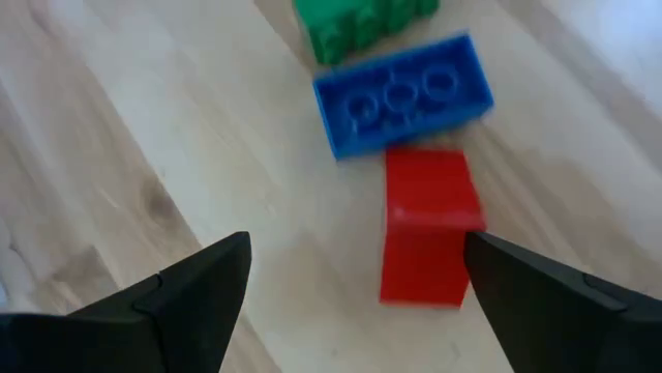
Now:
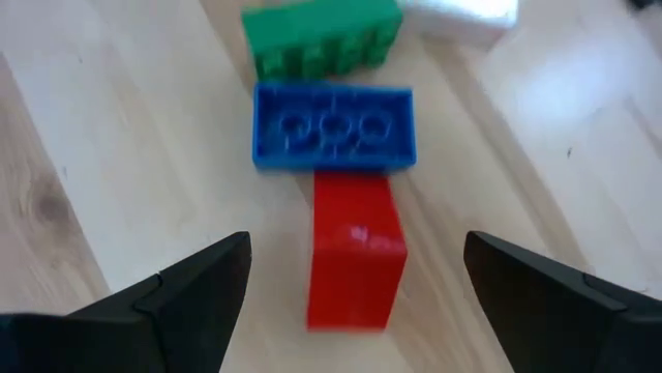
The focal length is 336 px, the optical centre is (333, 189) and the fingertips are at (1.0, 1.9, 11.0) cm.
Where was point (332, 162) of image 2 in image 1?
[404, 131]
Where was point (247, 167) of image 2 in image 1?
[327, 158]
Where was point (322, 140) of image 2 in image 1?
[390, 113]
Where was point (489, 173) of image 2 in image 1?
[578, 103]
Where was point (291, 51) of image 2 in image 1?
[343, 15]
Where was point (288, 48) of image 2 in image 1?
[339, 13]
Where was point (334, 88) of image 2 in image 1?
[390, 58]
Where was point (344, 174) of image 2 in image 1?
[417, 141]
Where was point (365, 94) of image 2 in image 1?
[422, 54]
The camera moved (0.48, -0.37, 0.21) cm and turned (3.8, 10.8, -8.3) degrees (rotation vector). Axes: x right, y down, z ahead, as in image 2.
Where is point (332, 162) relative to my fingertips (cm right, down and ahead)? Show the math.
Same point in image 1: (404, 131)
Lens distortion: small
With the camera's turn undone = (404, 131) rotated by (-3.8, -10.8, 8.3) degrees = (345, 161)
Shift in x = 345 - 332 = 13 px
Pixels from centre = 345 - 333 = 12 px
Depth = (focal length * move right - pixels from centre * move ahead) / shift = (336 * 0.48 - 12 * 0.21) / 13 = (161.28 - 2.52) / 13 = 158.76 / 13 = 12.2 cm
Right of the camera = (x - centre x) * depth / focal length = (332 - 333) * 12.2 / 336 = 0.0 cm
Down from the camera = (y - centre y) * depth / focal length = (162 - 189) * 12.2 / 336 = -1.0 cm
Offset = (right, down, depth) - fingertips = (0.0, -1.0, 12.2) - (1.0, 1.9, 11.0) = (-1.0, -2.9, 1.2) cm
Between the fingers? no
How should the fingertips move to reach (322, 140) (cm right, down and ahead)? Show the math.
Same point in image 1: (390, 113)
Lens distortion: small
With the camera's turn undone = (390, 113) rotated by (-3.8, -10.8, 8.3) degrees = (334, 141)
Shift in x = 334 - 322 = 12 px
Pixels from centre = 334 - 333 = 1 px
Depth = (focal length * move right - pixels from centre * move ahead) / shift = (336 * 0.48 - 1 * 0.21) / 12 = (161.28 - 0.21) / 12 = 161.07 / 12 = 13.4 cm
Right of the camera = (x - centre x) * depth / focal length = (322 - 333) * 13.4 / 336 = -0.4 cm
Down from the camera = (y - centre y) * depth / focal length = (140 - 189) * 13.4 / 336 = -2.0 cm
Offset = (right, down, depth) - fingertips = (-0.4, -2.0, 13.4) - (1.0, 1.9, 11.0) = (-1.4, -3.9, 2.4) cm
Between the fingers? no
